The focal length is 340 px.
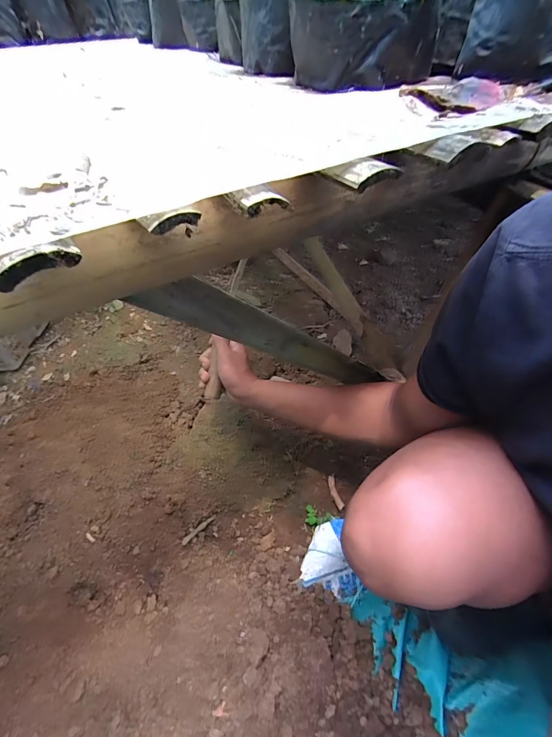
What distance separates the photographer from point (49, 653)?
47.8 cm

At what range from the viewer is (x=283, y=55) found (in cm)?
38.7

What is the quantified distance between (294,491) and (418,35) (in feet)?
2.05

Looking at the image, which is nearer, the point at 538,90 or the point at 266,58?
the point at 538,90

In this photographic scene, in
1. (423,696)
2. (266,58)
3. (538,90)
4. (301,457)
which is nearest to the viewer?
(538,90)

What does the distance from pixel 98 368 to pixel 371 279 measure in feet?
2.67

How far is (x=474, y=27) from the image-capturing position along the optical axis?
0.34 m

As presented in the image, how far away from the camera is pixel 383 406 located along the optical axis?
0.47 meters

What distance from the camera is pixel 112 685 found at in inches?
17.45

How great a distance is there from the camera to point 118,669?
0.46m

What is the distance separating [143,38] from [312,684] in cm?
109.6

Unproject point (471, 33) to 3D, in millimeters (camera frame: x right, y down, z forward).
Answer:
(190, -325, 346)

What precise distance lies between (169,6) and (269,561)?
2.957 feet

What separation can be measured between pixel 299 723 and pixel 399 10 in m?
0.74

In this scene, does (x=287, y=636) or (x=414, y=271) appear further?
(x=414, y=271)

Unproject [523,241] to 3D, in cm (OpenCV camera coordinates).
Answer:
(16.5, -8.4, 23.2)

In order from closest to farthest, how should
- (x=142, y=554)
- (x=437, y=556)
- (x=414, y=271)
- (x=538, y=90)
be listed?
(x=437, y=556) → (x=538, y=90) → (x=142, y=554) → (x=414, y=271)

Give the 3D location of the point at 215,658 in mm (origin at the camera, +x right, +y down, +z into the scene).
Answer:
(-84, 400, 448)

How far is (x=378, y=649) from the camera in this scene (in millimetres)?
466

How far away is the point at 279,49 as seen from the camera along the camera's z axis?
38.3cm

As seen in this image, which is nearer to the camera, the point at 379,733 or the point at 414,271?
the point at 379,733

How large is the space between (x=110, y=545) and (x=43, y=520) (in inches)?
5.23

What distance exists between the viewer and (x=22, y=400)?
75.2 centimetres
